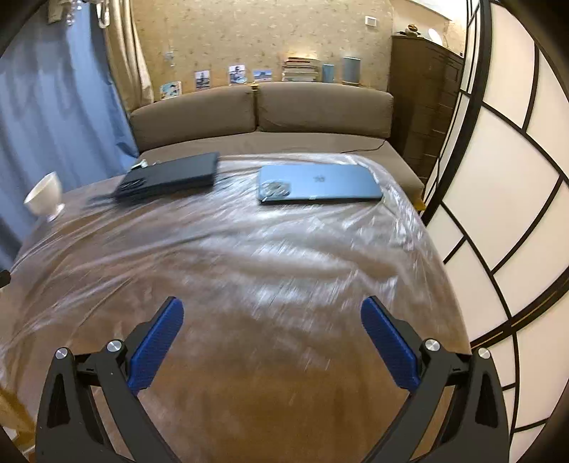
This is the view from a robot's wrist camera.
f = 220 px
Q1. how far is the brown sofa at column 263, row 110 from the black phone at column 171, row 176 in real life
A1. 121.3 centimeters

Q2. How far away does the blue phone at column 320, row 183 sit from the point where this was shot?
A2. 23.2 centimeters

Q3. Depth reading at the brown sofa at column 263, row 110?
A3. 120.3 centimeters

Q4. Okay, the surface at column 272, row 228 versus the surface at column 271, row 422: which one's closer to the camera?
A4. The surface at column 271, row 422

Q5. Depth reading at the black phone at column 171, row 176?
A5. 24.2 centimeters

